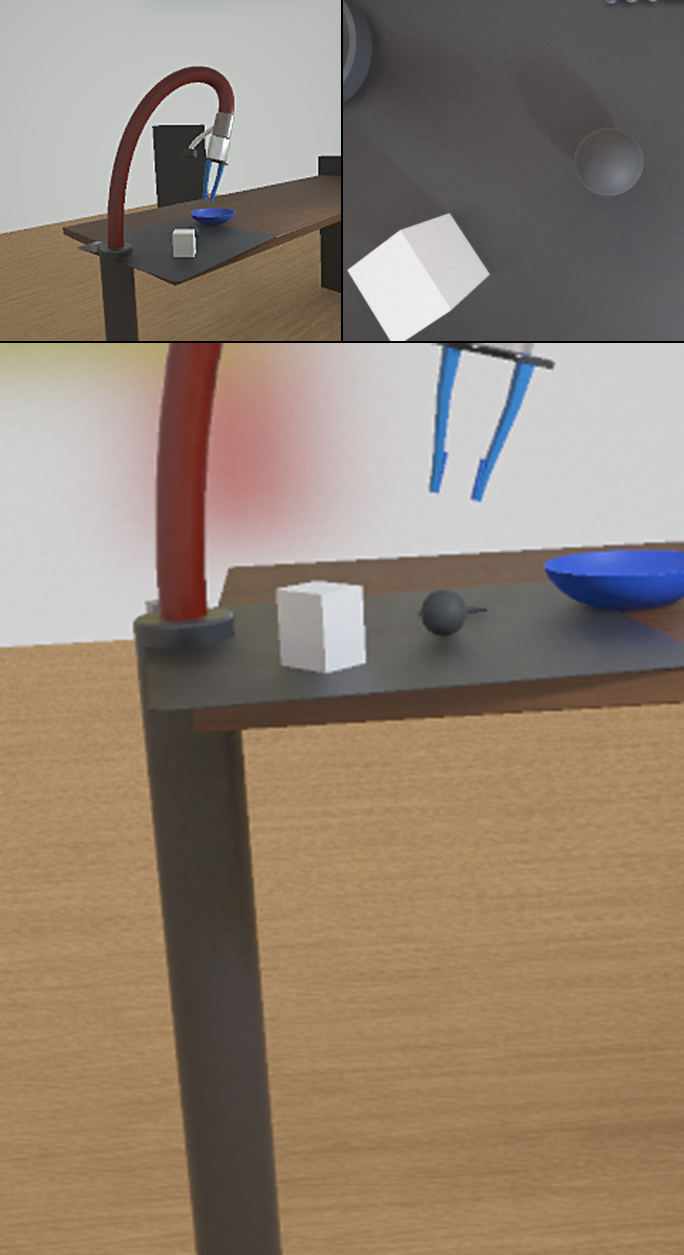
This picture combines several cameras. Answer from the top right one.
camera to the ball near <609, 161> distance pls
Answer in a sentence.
It's about 195 millimeters away.
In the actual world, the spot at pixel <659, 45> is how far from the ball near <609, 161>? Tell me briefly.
Roughly 86 millimeters.
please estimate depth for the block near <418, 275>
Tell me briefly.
207 millimeters.
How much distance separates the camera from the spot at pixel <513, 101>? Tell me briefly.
Roughly 250 millimeters.
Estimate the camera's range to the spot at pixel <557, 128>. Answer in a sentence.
I'd estimate 243 millimeters.
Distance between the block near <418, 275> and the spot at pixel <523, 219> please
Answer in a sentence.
It comes to 79 millimeters.
